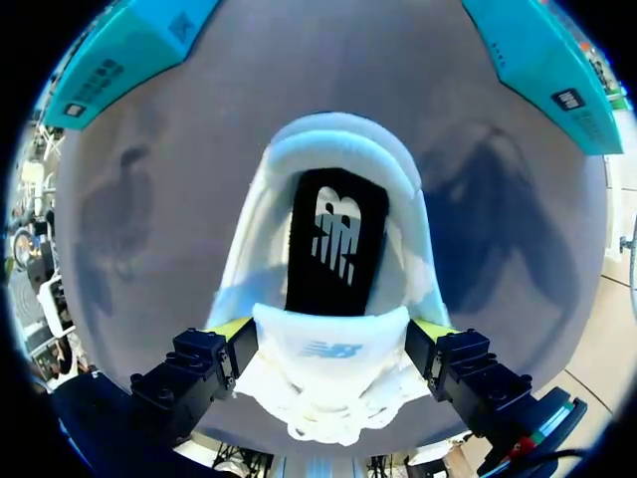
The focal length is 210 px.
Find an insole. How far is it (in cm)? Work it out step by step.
Location: (323, 248)
Edges: (290, 236), (380, 249)
Span in pixels = sqrt((380 - 290)**2 + (249 - 236)**2) = 91 px
Physical span ~ 5.5 cm
Distance from the camera = focal length * physical span / span in pixels = 210 * 5.5 / 91 = 12.7 cm
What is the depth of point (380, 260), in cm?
12.3
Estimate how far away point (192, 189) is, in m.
0.162
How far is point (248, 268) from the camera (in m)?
0.098
